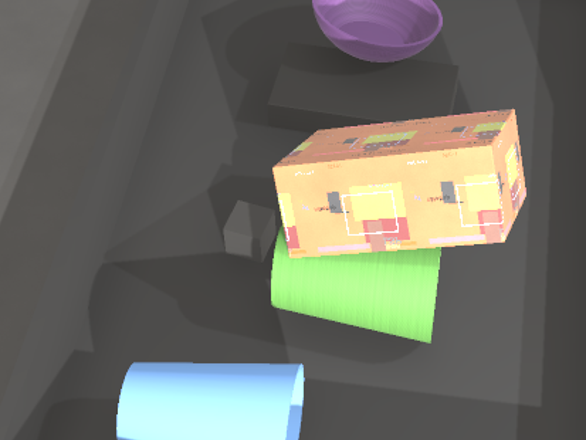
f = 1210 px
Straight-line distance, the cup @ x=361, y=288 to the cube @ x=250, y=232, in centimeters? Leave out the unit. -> 11.8
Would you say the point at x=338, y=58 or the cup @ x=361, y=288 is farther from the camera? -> point at x=338, y=58
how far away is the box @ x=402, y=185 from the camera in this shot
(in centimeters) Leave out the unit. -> 79.9
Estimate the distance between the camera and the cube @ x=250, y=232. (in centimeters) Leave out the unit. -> 90.8
